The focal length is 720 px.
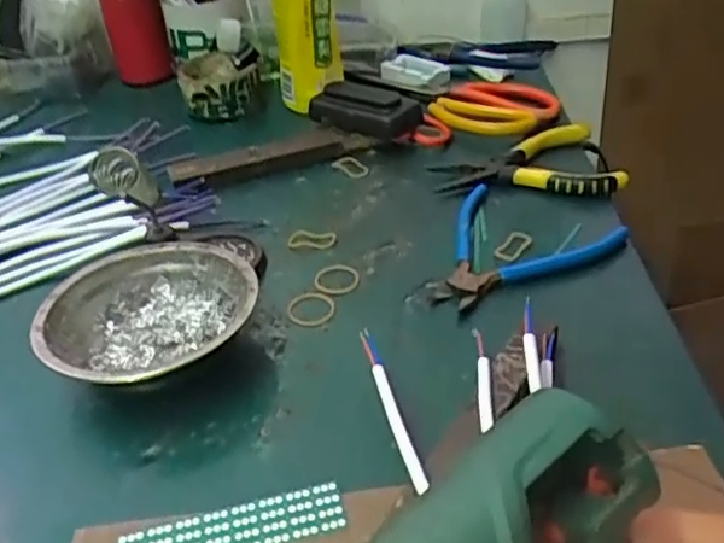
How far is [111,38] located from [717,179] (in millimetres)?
720

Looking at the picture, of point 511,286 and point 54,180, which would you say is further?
point 54,180

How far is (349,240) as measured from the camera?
518 mm

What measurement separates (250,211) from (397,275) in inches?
5.38

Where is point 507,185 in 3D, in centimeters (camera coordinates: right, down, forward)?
(11.1, -6.6, 54.7)

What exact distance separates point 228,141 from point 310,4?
146 mm

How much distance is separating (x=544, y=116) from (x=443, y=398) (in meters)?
0.296

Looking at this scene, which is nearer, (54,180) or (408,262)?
(408,262)

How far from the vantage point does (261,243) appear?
1.705 feet

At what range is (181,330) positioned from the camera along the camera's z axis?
0.432m

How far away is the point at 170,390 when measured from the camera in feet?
1.348

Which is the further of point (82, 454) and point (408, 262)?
point (408, 262)

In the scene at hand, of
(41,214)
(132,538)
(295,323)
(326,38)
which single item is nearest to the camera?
(132,538)

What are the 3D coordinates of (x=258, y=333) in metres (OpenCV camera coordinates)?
(-0.065, 0.039, 0.449)

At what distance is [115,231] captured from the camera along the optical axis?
1.748 feet

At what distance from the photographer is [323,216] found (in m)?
0.543

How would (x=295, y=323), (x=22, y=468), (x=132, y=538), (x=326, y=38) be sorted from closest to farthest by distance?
(x=132, y=538), (x=22, y=468), (x=295, y=323), (x=326, y=38)

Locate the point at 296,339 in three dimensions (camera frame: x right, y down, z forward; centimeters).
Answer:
(-4.1, 4.2, 44.1)

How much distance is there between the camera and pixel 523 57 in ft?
2.113

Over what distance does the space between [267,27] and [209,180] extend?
0.206 m

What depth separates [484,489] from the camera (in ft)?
0.589

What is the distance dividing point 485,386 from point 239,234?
0.240 metres

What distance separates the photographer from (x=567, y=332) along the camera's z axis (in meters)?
0.426
